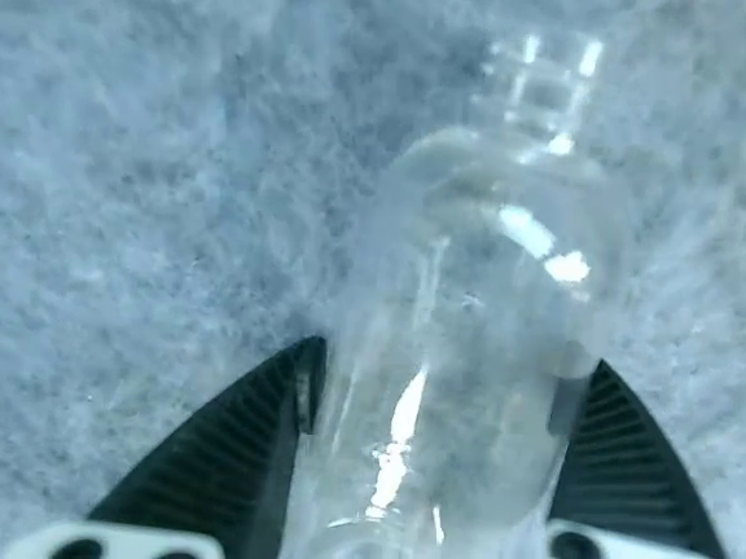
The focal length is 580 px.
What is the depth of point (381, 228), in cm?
10.7
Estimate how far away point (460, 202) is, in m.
0.103
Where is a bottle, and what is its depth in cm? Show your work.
Location: (475, 325)
Edge pixels: (350, 275), (609, 335)
Span in the image = √((609 - 350)² + (335 - 275)²) = 266 px
Real span ≈ 5.2 cm
Distance from the camera = focal length × real span / span in the image = 580 × 5.2 / 266 = 11.3 cm
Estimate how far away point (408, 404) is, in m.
0.114
